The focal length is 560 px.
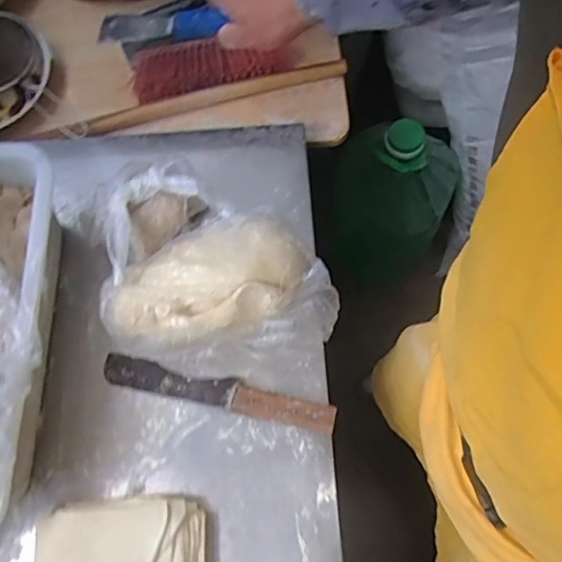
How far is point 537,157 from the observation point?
279 millimetres

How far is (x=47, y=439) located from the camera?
0.601 metres

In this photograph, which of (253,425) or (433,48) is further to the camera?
(433,48)

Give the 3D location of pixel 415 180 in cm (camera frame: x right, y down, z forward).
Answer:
(25.4, -19.0, 106.3)

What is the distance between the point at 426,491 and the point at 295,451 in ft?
2.349

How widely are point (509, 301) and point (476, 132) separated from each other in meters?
0.852

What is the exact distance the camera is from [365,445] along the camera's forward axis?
120.1 centimetres

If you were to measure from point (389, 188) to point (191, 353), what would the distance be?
62.0cm

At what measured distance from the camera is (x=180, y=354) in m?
0.532

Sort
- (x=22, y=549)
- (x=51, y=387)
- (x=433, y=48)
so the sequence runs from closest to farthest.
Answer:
1. (x=22, y=549)
2. (x=51, y=387)
3. (x=433, y=48)

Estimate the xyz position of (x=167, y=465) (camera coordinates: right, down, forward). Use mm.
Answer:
(-121, 196, 592)

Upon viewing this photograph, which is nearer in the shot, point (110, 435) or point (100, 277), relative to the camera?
point (110, 435)

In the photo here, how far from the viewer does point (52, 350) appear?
24.91 inches

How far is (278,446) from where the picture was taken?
1.947ft

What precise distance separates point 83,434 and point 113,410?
0.128 feet

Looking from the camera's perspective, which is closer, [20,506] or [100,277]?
[20,506]

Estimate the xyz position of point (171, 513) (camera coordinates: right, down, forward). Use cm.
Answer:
(-10.4, 22.1, 53.0)

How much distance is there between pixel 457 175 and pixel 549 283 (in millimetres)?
960

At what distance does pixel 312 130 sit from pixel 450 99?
408 millimetres

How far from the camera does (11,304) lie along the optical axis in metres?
0.520

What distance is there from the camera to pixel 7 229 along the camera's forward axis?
23.46 inches

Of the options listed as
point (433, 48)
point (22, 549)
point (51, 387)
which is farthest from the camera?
point (433, 48)

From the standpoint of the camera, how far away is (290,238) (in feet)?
1.950
